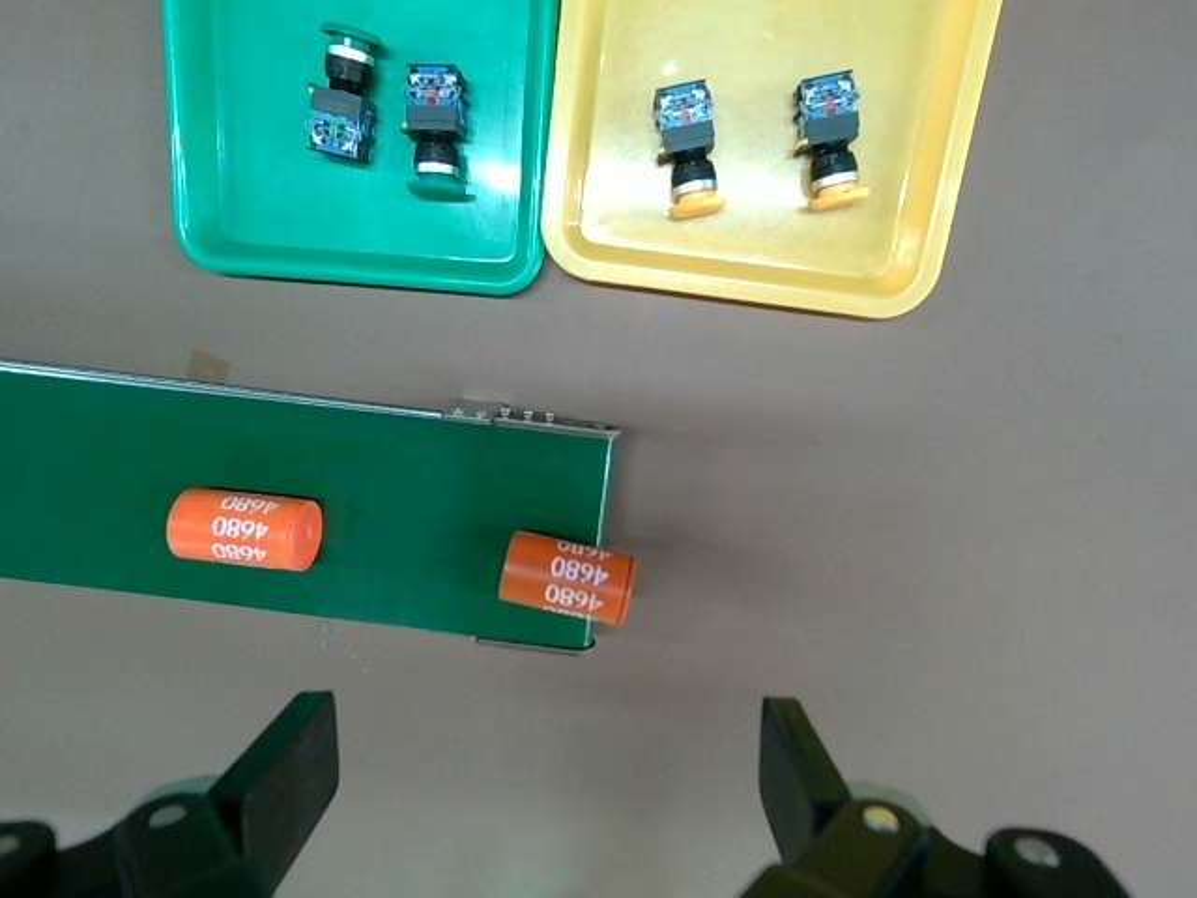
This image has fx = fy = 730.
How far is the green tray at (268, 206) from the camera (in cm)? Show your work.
True size: about 24.9 cm
Edges: (171, 147), (543, 147)
Apparent size = 543 - 171 = 372 px
Depth = focal length * true size / apparent size = 730 * 24.9 / 372 = 48.9 cm
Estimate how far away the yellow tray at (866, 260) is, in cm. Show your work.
True size: about 26.5 cm
Edges: (553, 122), (964, 162)
Apparent size = sqrt((964 - 553)^2 + (162 - 122)^2) = 413 px
Depth = focal length * true size / apparent size = 730 * 26.5 / 413 = 46.8 cm
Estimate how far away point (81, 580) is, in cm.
49.9
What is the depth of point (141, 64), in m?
0.49
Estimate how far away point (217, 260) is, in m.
0.49
